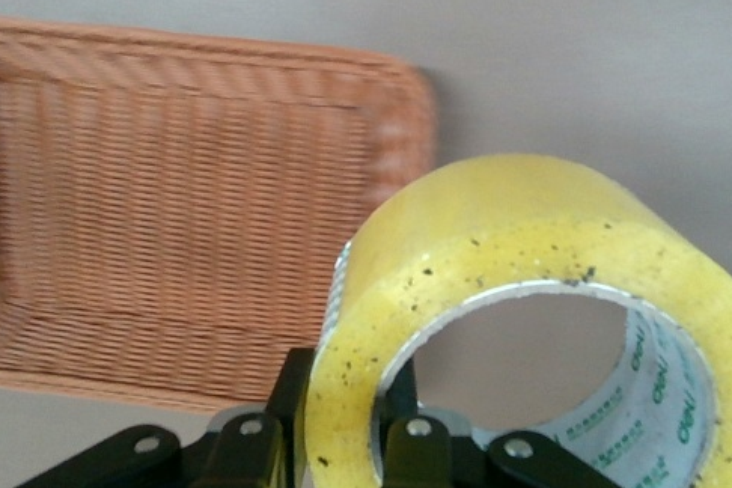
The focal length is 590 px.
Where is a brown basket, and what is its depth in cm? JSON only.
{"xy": [131, 204], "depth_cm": 42.8}
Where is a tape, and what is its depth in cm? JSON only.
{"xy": [684, 425], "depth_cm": 14.1}
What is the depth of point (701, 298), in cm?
11.9
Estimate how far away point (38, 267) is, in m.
0.440
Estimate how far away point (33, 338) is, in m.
0.423
